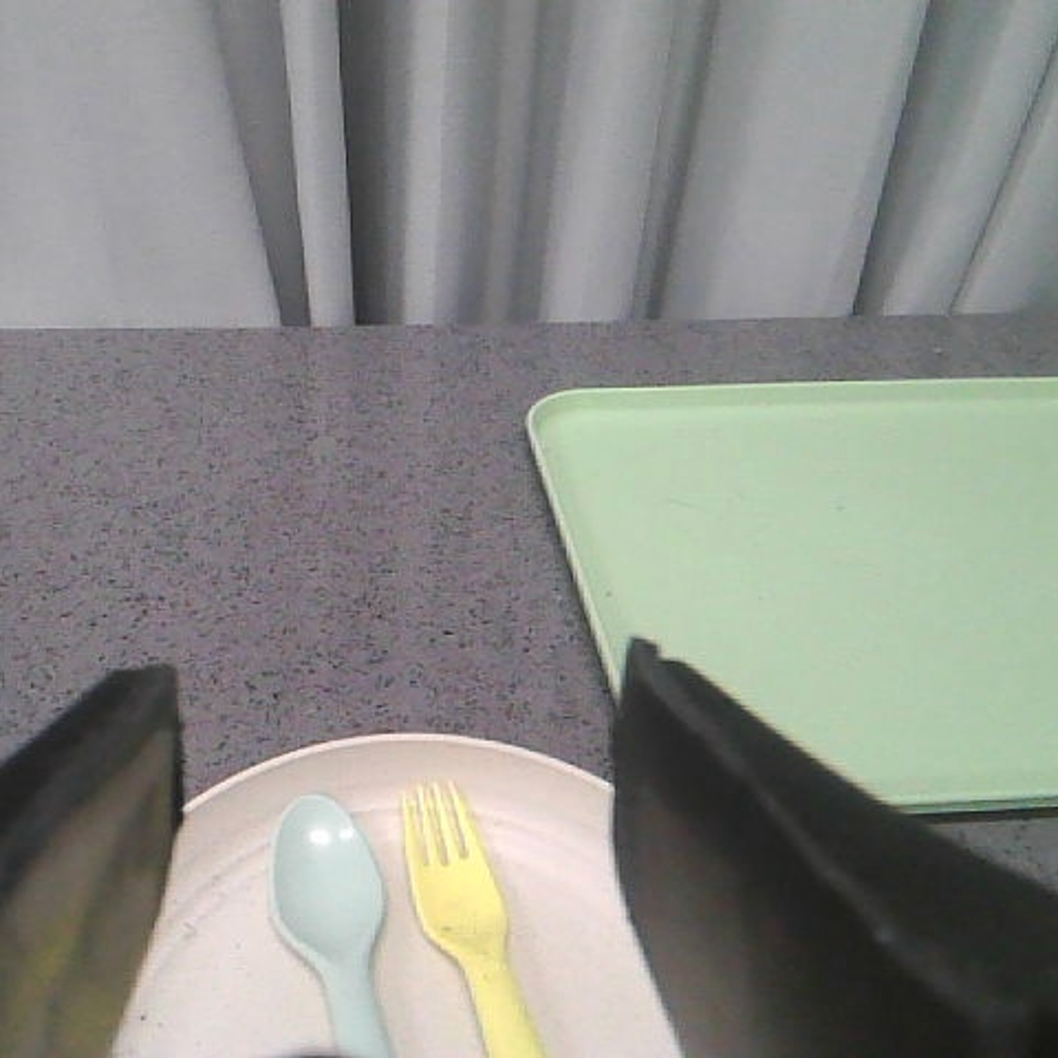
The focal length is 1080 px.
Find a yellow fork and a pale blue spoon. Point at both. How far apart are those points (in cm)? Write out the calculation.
Yellow fork: at (459, 909), depth: about 31.9 cm
Pale blue spoon: at (333, 893), depth: about 31.9 cm
Difference in the image plane: about 3.7 cm
Depth difference = 31.9 - 31.9 = 0.0 cm
Distance = sqrt(difference in the image plane^2 + depth difference^2) = sqrt(3.7^2 + 0.0^2) = 3.7 cm
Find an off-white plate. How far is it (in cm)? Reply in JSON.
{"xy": [565, 937], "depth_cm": 31.8}
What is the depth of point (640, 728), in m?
0.11
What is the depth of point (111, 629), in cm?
42.2
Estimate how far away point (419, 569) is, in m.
0.46
